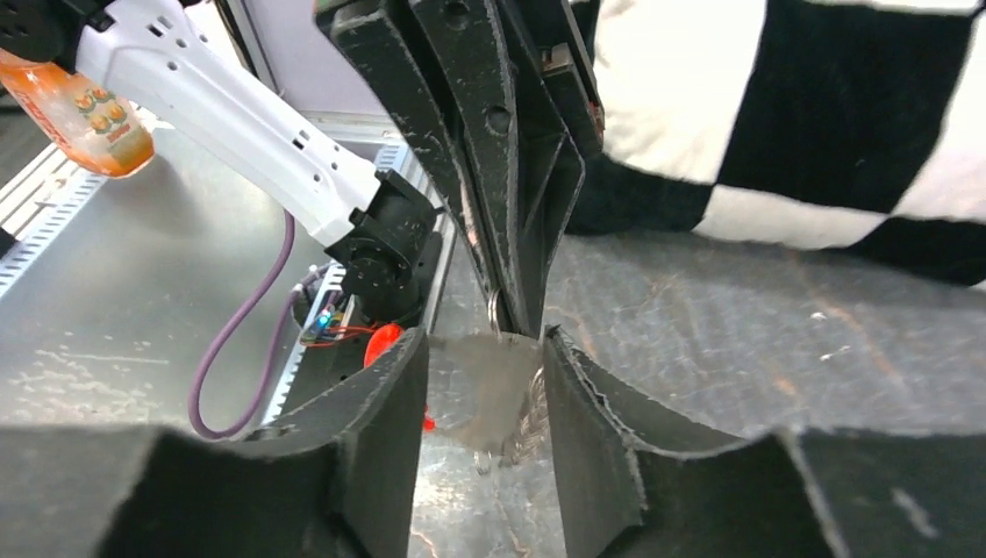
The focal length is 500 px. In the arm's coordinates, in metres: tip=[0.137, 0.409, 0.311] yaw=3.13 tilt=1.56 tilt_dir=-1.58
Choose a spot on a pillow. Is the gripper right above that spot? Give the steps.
Pillow: pixel (795, 107)
Spot straight below the gripper: (483, 413)
Gap right in the image ~ 0.245 m
Gap up in the image ~ 0.276 m
Image right, in the arm's axes = (cos(yaw), sin(yaw)) = (cos(3.13), sin(3.13)) = (-1.000, 0.012)
Image up, in the arm's axes = (-sin(yaw), cos(yaw)) = (-0.012, -1.000)
Move = gap right * image right + gap up * image up = 0.245 * (-1.000, 0.012) + 0.276 * (-0.012, -1.000) = (-0.248, -0.273) m
New position = tip + move = (0.137, 0.409) + (-0.248, -0.273) = (-0.111, 0.136) m
Length of the move = sqrt((-0.248)**2 + (-0.273)**2) = 0.369 m
Lined up (within 0.02 m)? 0.369 >= 0.02, so no
